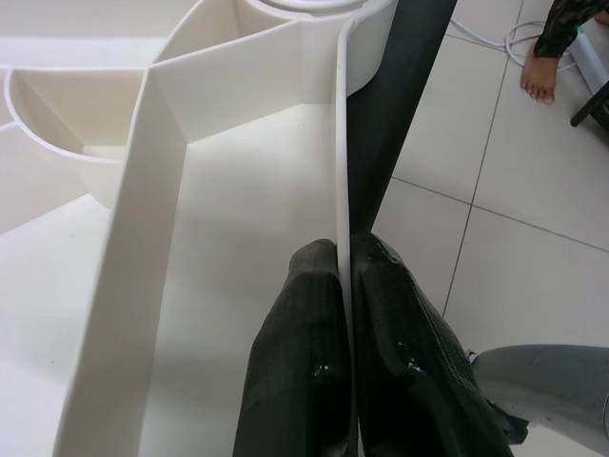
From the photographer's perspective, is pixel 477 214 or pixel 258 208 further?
pixel 477 214

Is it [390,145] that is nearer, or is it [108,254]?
[108,254]

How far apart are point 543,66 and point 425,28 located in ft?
3.495

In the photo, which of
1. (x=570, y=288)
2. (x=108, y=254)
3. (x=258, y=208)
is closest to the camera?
(x=108, y=254)

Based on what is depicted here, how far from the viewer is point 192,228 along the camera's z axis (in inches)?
6.05

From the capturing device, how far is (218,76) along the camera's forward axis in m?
0.152

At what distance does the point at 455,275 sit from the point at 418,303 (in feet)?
2.918

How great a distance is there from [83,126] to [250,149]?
0.244 ft

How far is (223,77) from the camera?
0.501 ft

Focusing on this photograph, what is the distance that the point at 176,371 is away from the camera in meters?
0.127

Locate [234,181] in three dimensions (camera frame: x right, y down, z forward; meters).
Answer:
(-0.030, -0.019, 0.162)

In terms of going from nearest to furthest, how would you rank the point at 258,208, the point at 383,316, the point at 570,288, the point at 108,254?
the point at 383,316, the point at 108,254, the point at 258,208, the point at 570,288

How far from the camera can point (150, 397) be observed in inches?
4.94

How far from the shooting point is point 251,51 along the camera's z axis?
0.491 feet

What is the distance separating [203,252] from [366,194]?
0.218ft

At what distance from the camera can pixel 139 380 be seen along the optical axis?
123mm

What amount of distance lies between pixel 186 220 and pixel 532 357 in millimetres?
401

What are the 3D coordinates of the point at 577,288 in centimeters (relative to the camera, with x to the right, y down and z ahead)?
(58.9, 13.1, 85.6)

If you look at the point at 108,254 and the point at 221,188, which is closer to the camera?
the point at 108,254

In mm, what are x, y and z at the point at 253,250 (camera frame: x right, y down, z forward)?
(-20, 8, 145)

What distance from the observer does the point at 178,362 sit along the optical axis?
0.422ft

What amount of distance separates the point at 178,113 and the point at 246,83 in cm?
3.0

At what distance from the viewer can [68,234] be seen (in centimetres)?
16.3
